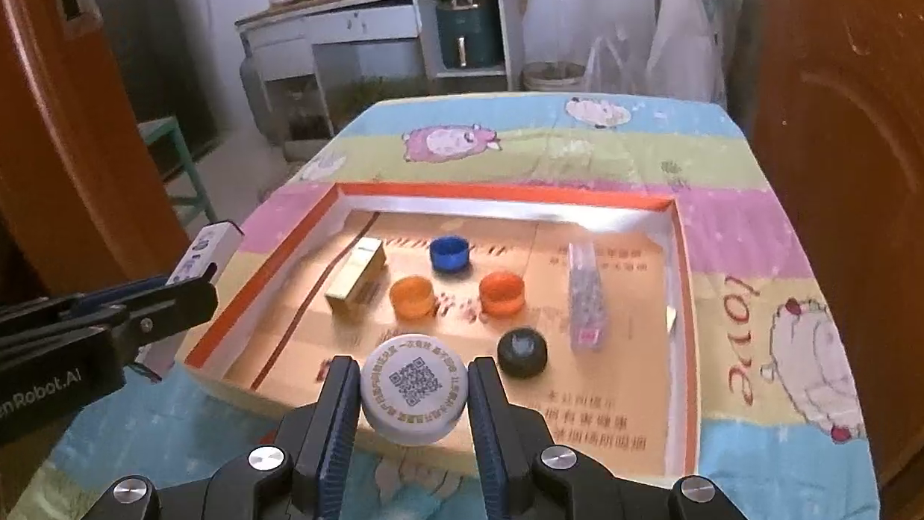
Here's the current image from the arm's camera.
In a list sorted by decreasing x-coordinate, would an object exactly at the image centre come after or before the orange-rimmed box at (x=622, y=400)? After
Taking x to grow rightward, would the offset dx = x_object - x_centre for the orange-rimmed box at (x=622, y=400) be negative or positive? Positive
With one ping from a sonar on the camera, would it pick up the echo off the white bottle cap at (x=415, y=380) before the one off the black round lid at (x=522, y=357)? Yes
